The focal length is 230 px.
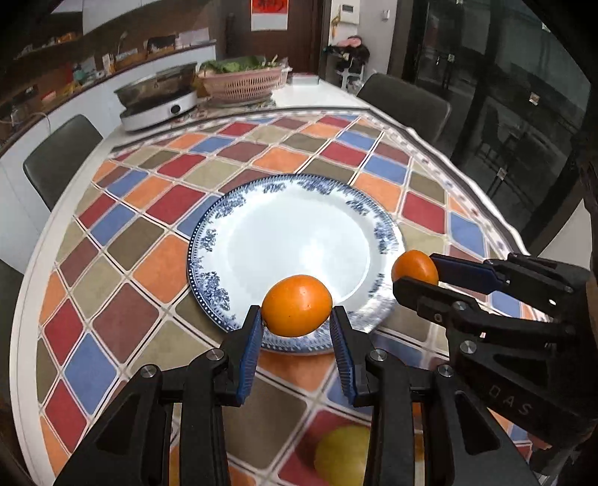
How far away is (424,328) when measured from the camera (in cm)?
18.0

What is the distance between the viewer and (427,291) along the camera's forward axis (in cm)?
10.6

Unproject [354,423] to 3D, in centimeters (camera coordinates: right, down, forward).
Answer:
(4.4, 12.5, 13.4)

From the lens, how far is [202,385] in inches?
2.41

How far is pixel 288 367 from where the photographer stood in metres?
0.161

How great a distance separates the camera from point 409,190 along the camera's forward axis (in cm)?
30.4

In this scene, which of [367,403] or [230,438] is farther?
[230,438]

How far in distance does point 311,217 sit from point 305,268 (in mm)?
67

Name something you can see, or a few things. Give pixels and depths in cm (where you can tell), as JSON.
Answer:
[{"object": "green-yellow fruit", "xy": [342, 451]}, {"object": "orange", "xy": [297, 305], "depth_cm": 10.6}, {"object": "pan", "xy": [157, 99], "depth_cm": 41.9}, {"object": "blue-patterned white plate", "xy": [299, 239], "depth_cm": 23.3}]

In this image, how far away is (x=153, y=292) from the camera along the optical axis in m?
0.192

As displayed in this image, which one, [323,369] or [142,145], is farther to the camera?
[142,145]

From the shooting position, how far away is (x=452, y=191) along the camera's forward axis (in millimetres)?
320

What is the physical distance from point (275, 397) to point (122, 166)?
487 millimetres

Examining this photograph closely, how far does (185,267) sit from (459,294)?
0.226 meters

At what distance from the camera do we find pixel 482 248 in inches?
9.62

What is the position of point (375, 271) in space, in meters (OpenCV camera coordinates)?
(0.074, 0.016, 0.208)

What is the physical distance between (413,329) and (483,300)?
11.3cm

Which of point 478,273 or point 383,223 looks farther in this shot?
point 383,223
